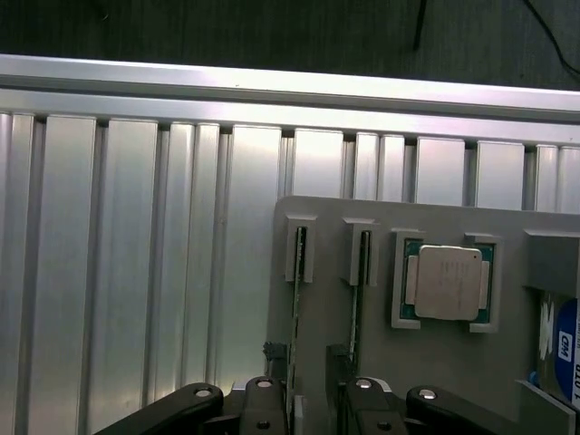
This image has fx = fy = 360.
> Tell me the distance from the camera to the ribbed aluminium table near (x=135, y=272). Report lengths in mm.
225 millimetres
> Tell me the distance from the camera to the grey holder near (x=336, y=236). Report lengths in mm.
221 millimetres
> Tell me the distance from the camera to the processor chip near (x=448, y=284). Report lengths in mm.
208 millimetres
